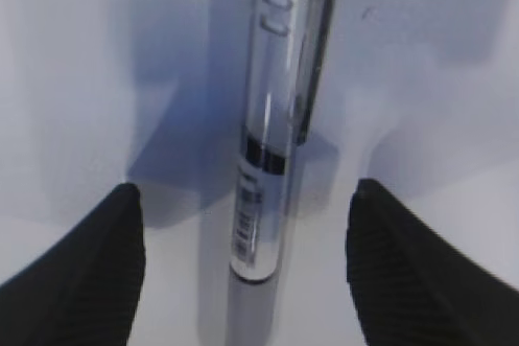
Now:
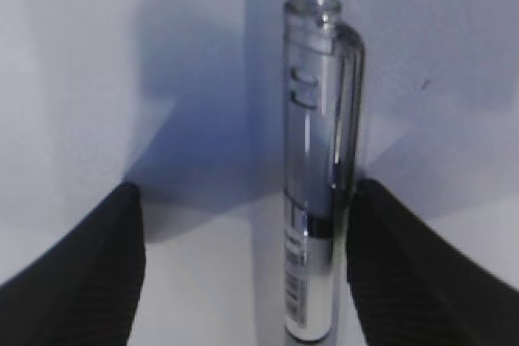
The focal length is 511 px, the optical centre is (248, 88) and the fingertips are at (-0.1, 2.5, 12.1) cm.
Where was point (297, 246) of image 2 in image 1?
[252, 183]
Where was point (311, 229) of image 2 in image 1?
[267, 165]
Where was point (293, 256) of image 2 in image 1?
[248, 194]
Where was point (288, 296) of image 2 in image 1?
[238, 236]
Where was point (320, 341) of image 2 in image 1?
[263, 282]
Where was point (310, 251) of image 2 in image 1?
[264, 188]
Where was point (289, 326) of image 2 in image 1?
[235, 266]
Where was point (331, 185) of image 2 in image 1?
[291, 119]
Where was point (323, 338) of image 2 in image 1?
[267, 279]
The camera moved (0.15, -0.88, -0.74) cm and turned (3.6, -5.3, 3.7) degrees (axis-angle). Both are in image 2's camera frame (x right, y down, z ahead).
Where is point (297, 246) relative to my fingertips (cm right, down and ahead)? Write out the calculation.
Same point in image 1: (252, 183)
Lens distortion: small
Without the rotation = (252, 183) rotated by (-3.6, 5.3, -3.7) degrees = (307, 215)
Shift in y = 215 - 246 = -31 px
Pixels from centre = 215 - 88 = 127 px
Depth = (focal length * move down - pixels from centre * move ahead) / shift = (511 * (-0.88) - 127 * (-0.74)) / (-31) = (-449.68 - (-93.98)) / (-31) = -355.7 / (-31) = 11.5 cm
Right of the camera = (x - centre x) * depth / focal length = (297 - 248) * 11.5 / 511 = 1.1 cm
Down from the camera = (y - centre y) * depth / focal length = (246 - 88) * 11.5 / 511 = 3.6 cm
From the fingertips = (right, down, depth) - fingertips = (1.1, 3.6, 11.5) - (-0.1, 2.5, 12.1) = (1.2, 1.1, -0.6) cm
Would closing now pinch that exact spot? yes
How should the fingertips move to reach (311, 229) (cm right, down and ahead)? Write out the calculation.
Same point in image 1: (267, 165)
Lens distortion: small
Without the rotation = (267, 165) rotated by (-3.6, 5.3, -3.7) degrees = (321, 196)
Shift in y = 196 - 229 = -33 px
Pixels from centre = 196 - 88 = 108 px
Depth = (focal length * move down - pixels from centre * move ahead) / shift = (511 * (-0.88) - 108 * (-0.74)) / (-33) = (-449.68 - (-79.92)) / (-33) = -369.76 / (-33) = 11.2 cm
Right of the camera = (x - centre x) * depth / focal length = (311 - 248) * 11.2 / 511 = 1.4 cm
Down from the camera = (y - centre y) * depth / focal length = (229 - 88) * 11.2 / 511 = 3.1 cm
From the fingertips = (right, down, depth) - fingertips = (1.4, 3.1, 11.2) - (-0.1, 2.5, 12.1) = (1.5, 0.6, -0.9) cm
Would closing now pinch that exact spot? yes
